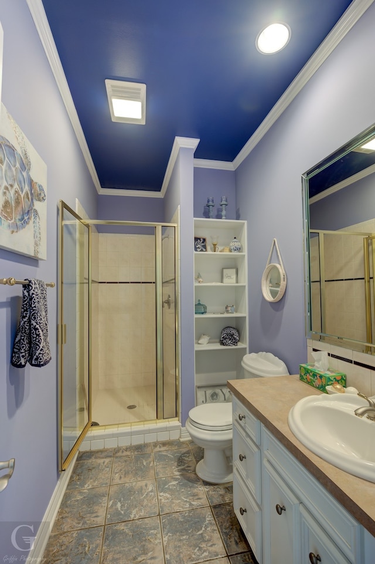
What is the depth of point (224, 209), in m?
2.707
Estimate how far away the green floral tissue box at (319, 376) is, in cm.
134.4
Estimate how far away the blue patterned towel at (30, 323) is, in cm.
109.1
